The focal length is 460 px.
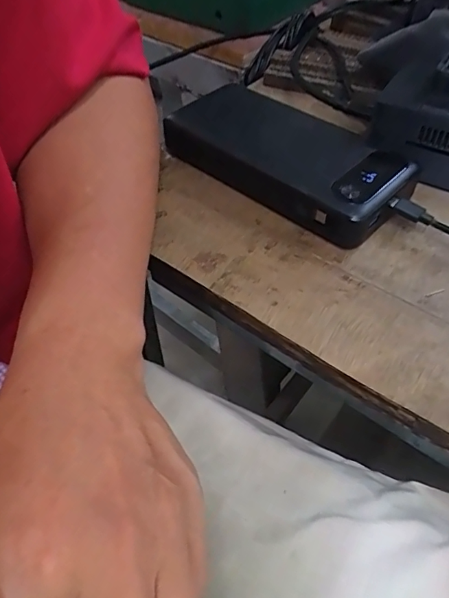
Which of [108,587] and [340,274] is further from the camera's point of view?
[340,274]

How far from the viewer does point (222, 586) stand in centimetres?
17.7

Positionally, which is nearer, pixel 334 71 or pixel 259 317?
pixel 259 317

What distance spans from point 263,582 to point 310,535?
2.6cm

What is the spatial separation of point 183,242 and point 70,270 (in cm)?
8.3

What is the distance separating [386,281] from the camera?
0.780ft

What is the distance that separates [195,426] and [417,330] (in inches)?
4.51

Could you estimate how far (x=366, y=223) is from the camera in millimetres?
236

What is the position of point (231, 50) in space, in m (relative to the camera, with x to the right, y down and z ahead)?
(0.007, -0.267, 0.492)

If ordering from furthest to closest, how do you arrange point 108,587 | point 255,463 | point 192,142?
point 192,142 > point 255,463 > point 108,587

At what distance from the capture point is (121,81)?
9.98 inches

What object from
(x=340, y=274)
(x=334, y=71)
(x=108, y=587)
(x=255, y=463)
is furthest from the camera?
(x=334, y=71)

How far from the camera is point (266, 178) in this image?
262 mm

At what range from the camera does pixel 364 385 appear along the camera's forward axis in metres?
0.203

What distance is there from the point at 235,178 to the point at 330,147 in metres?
0.059

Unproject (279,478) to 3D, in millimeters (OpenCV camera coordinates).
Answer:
(25, 80, 211)

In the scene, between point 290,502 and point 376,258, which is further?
point 376,258

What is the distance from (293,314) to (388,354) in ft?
0.155

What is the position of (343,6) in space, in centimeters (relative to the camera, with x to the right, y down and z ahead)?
(11.1, -27.3, 42.5)

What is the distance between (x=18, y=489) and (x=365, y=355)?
5.89 inches

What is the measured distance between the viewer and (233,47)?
48.7cm

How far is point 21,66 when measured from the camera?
214mm

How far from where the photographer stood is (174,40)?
0.545 meters
